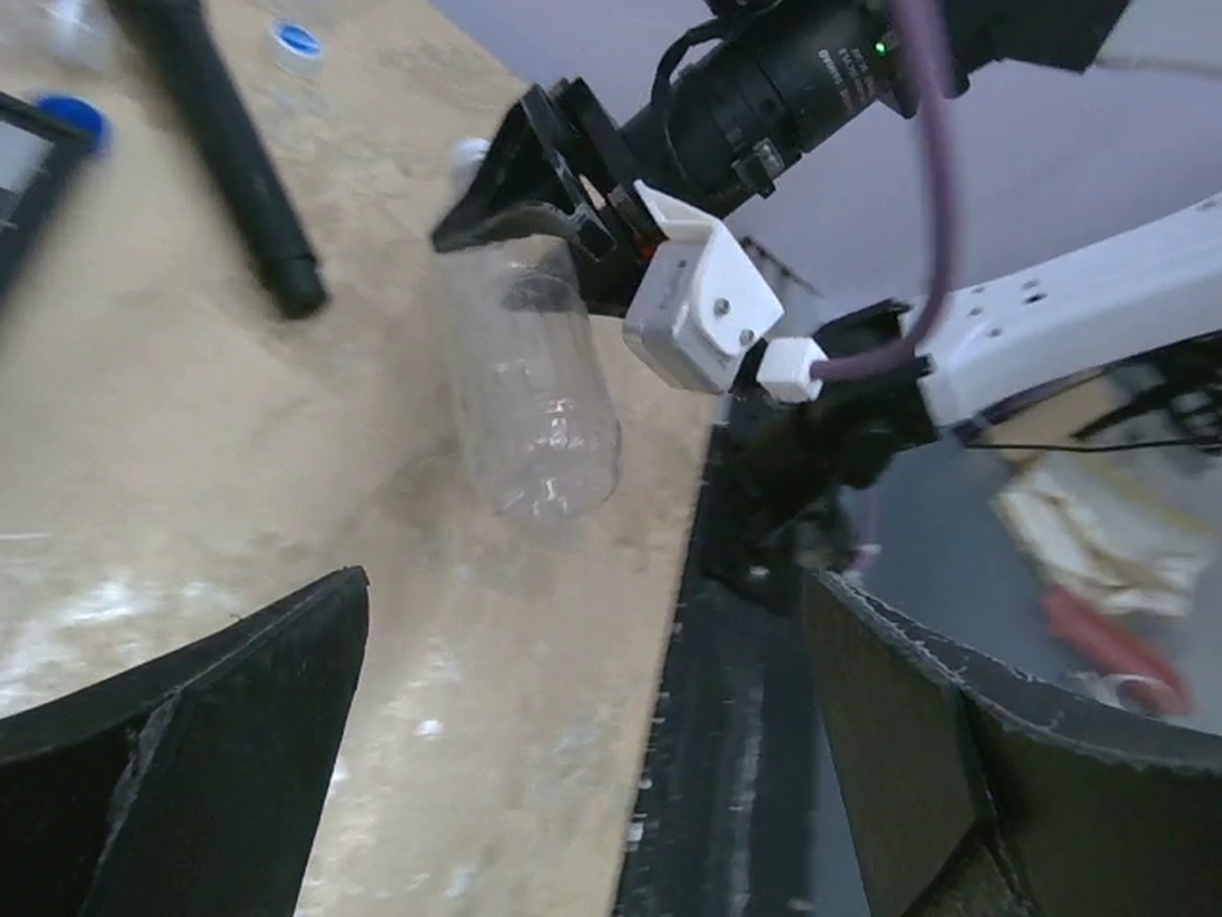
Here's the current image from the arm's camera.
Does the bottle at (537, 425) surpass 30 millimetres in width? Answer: yes
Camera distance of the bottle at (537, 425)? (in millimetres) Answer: 292
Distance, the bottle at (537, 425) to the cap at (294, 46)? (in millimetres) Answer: 342
